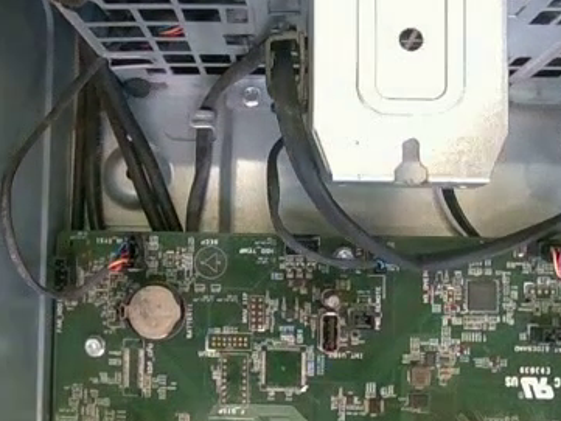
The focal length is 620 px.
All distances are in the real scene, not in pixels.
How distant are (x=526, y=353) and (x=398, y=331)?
48mm

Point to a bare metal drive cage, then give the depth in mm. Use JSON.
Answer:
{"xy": [406, 36], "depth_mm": 157}

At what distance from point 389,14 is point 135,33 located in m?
0.087

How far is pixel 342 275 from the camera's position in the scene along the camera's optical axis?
233 millimetres

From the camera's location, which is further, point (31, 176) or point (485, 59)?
point (31, 176)

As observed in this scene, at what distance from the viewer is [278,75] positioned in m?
0.173

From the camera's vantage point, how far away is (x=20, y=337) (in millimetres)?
209

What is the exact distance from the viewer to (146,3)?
180 millimetres

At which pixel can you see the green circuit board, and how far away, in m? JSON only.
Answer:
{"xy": [229, 392], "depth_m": 0.229}

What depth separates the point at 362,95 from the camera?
0.509 ft

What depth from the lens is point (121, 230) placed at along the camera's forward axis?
0.770 feet

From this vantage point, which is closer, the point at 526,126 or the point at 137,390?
the point at 137,390

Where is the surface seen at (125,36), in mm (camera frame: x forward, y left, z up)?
(205, 51, 57)

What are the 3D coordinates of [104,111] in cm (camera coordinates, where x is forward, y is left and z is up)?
(24.7, 7.1, 4.0)

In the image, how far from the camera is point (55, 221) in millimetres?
234

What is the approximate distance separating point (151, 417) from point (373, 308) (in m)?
0.094

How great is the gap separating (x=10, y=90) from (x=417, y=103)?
13.2cm

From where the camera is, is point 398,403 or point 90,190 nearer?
point 398,403

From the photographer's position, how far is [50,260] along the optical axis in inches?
8.97
